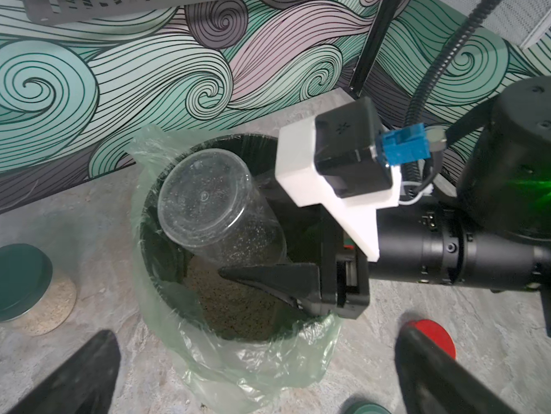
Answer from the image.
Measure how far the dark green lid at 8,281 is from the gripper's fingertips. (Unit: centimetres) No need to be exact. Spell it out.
thirty-eight centimetres
